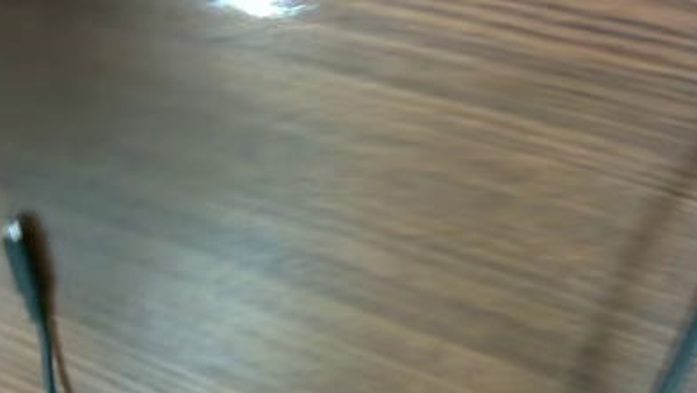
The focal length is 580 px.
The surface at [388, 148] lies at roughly 15.0 cm from the camera.
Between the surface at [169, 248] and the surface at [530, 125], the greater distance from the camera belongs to the surface at [169, 248].
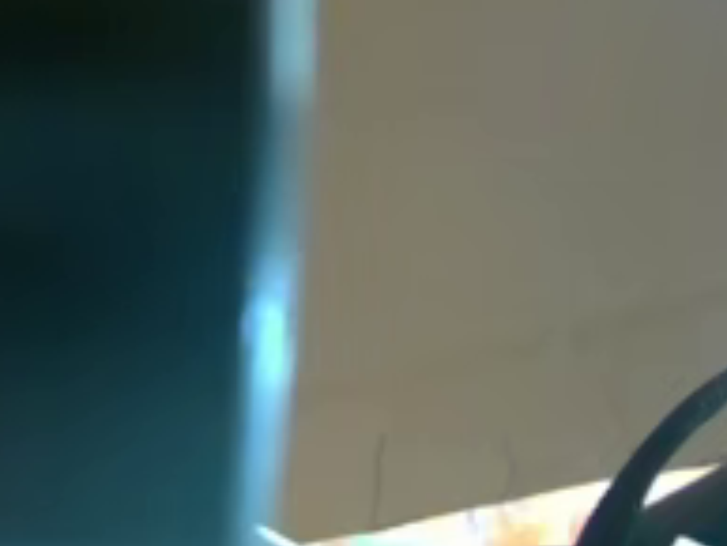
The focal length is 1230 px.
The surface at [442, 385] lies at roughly 104.0 cm from the camera.
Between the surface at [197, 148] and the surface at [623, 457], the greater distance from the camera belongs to the surface at [623, 457].
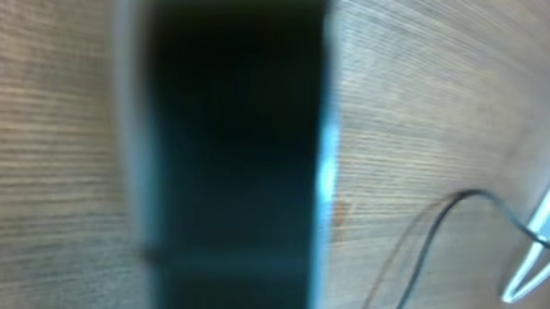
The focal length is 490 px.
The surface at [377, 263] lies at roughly 31.9 cm from the camera.
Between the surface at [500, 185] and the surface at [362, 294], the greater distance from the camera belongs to the surface at [500, 185].
